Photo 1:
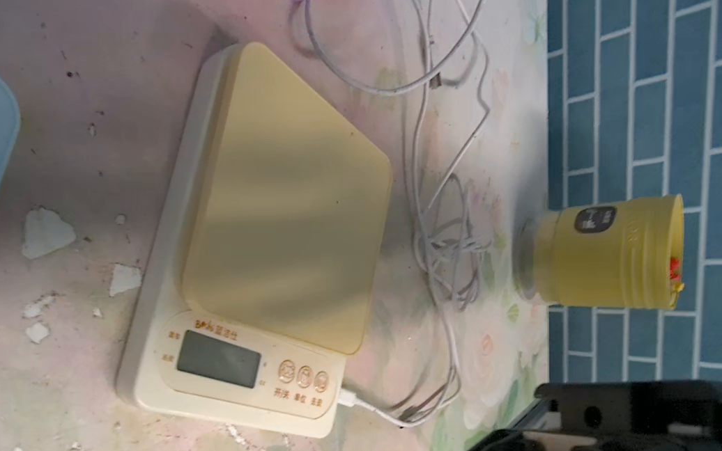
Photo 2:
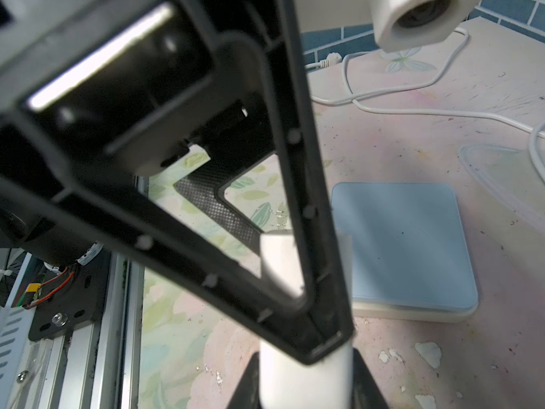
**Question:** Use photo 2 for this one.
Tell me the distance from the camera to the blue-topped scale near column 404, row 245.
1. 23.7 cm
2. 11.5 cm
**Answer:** 1

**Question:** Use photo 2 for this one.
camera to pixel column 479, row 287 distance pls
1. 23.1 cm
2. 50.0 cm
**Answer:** 1

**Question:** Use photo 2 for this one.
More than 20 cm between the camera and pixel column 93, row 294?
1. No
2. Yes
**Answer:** 2

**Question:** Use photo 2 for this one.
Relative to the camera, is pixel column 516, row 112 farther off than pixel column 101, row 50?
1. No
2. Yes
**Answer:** 2

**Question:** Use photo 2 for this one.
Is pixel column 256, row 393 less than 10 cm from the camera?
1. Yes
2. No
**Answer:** 1

